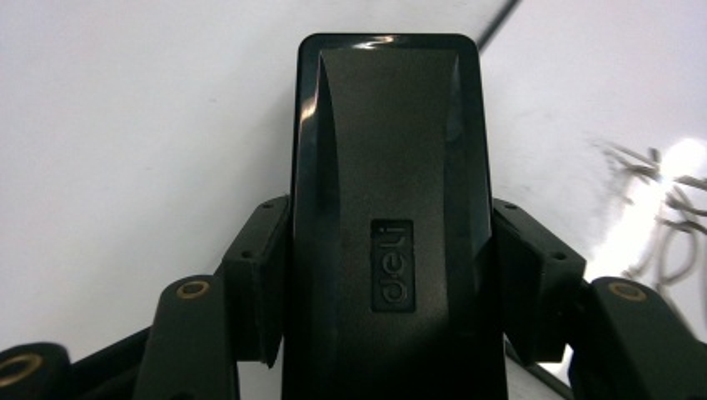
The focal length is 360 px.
I want to know how far pixel (469,95) is from the camera. Approximately 0.084 meters
In three-dimensional space, how far apart are pixel (649,87) and the eraser at (392,209)? Approximately 0.106 meters
Could you work out the distance between pixel (469,95) and pixel (320,187)? Approximately 0.041 meters
Looking at this photo, is the eraser at (392,209) or pixel (649,87) farther from where the picture was taken? Pixel (649,87)
